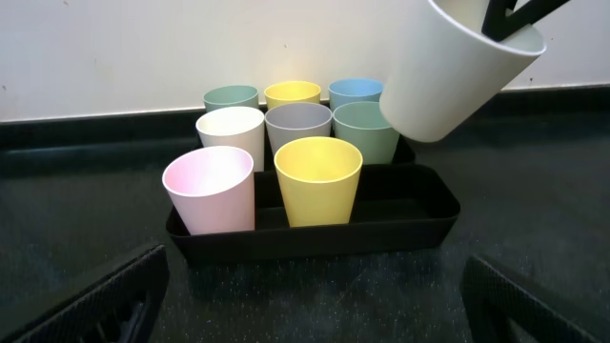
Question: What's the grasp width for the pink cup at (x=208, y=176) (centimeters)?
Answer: Approx. 6.5 cm

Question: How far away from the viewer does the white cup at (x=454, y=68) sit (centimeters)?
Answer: Approx. 18.2 cm

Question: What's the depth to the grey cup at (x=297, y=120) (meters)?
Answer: Approx. 0.376 m

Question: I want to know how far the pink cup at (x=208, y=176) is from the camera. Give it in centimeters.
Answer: Approx. 29.2 cm

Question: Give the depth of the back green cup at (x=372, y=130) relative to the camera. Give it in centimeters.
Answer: Approx. 31.4 cm

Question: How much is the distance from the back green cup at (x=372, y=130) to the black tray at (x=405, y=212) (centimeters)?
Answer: Approx. 9.7 cm

